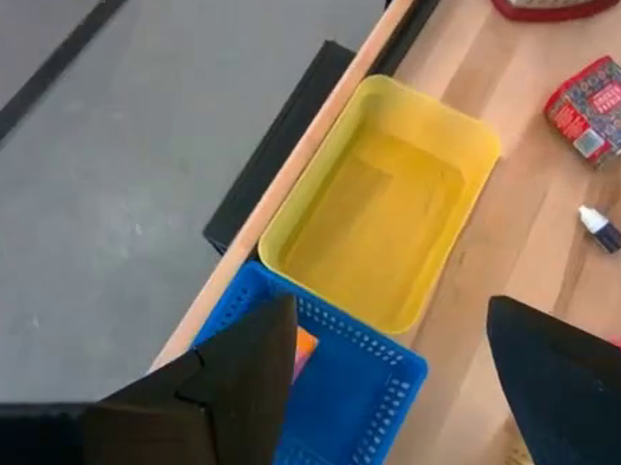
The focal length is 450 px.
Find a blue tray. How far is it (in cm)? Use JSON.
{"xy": [359, 381], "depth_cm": 36.4}
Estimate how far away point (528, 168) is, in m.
0.43
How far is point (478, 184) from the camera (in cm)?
38.9
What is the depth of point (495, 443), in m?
0.35
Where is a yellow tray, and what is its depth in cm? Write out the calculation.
Location: (359, 235)
Edges: (309, 166), (454, 238)
Apparent size = √((454 − 309)² + (238 − 166)²) = 162 px
Real size ≈ 14.0 cm
Distance = focal length × real size ÷ apparent size = 450 × 14.0 ÷ 162 = 38.9 cm
